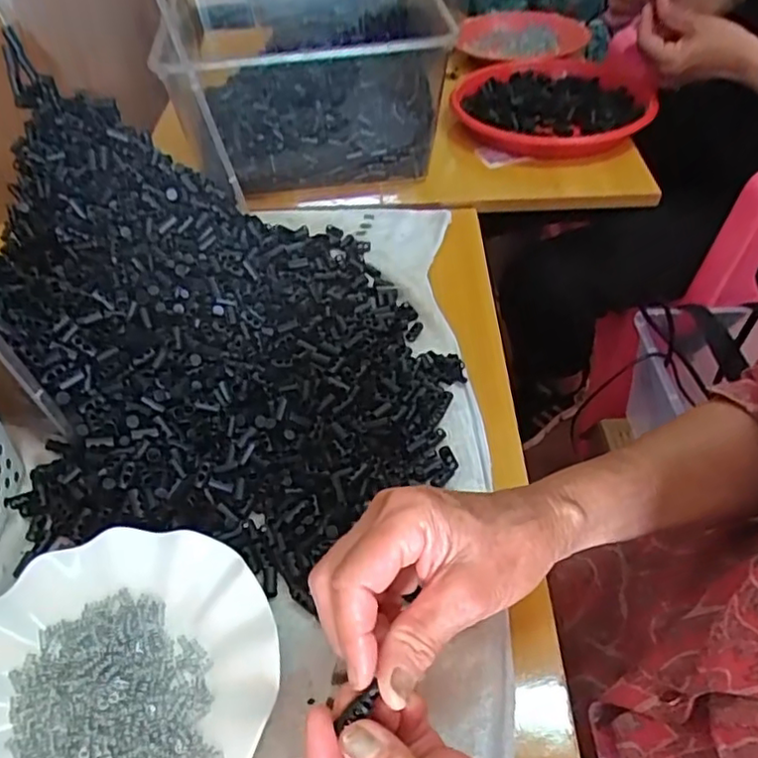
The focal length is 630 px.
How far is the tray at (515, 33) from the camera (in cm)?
98.4
